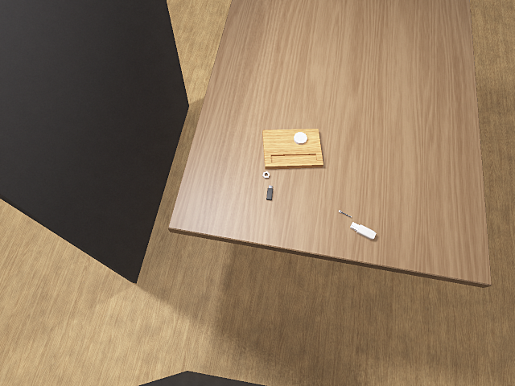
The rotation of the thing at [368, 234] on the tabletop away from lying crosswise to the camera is 29°.
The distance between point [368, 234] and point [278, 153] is 0.24 m.
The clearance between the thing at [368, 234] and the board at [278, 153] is 0.13 m.
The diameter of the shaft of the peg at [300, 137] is 0.03 m.
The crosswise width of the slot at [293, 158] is 0.02 m.
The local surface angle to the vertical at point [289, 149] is 88°.
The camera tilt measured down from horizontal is 67°.
